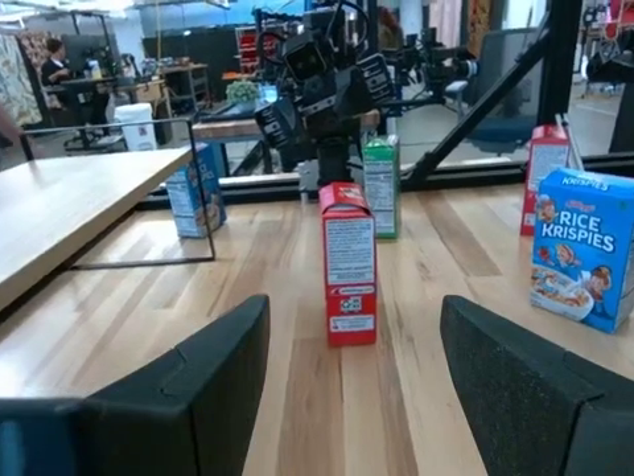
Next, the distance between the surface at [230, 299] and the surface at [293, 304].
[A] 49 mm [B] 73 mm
[B] 73 mm
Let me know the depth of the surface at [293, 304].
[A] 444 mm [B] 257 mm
[A] 444 mm
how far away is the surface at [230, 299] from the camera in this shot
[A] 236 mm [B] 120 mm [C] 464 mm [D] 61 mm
[C] 464 mm
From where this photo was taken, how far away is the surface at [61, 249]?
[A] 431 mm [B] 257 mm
[B] 257 mm
